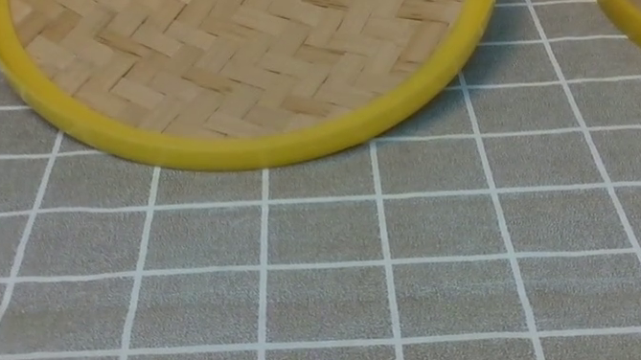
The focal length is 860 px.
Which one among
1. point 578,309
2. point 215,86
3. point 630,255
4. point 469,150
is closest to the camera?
point 578,309

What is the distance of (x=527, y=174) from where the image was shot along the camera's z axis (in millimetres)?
366

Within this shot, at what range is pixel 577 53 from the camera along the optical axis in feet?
1.44

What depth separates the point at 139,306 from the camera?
31.2cm

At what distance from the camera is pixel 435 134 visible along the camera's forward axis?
0.39 m

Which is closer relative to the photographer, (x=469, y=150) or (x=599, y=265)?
(x=599, y=265)

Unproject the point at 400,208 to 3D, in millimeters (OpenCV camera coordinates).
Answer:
(32, 12, 352)

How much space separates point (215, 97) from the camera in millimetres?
406

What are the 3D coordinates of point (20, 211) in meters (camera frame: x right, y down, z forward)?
(-0.123, 0.013, 0.358)

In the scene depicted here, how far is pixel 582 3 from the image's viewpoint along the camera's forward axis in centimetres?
47.9

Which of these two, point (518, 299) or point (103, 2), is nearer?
point (518, 299)

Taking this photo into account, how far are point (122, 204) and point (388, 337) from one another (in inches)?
5.12

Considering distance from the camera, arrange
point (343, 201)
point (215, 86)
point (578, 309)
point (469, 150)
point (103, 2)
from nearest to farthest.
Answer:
point (578, 309) < point (343, 201) < point (469, 150) < point (215, 86) < point (103, 2)

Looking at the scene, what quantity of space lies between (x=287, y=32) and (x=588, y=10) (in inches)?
6.52

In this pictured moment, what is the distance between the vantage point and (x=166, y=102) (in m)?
0.40

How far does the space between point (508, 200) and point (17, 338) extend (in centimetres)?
19.6

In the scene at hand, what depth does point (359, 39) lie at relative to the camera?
42.4 centimetres

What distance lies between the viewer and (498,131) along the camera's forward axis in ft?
1.28

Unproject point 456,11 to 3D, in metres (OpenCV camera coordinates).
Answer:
(0.065, -0.080, 0.418)

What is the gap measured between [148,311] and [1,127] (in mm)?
145

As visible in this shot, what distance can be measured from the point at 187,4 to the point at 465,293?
8.80 inches

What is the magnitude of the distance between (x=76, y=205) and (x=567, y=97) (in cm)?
22.8

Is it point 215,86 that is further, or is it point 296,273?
point 215,86
